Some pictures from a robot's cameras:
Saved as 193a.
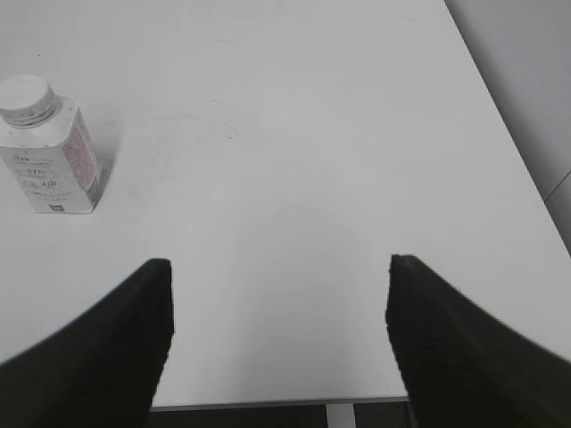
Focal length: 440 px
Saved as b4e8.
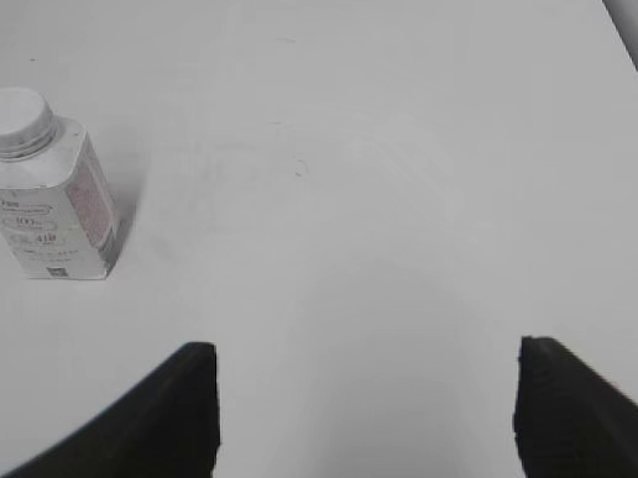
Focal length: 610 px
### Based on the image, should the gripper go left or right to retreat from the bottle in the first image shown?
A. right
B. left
A

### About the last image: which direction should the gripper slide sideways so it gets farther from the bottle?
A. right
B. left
A

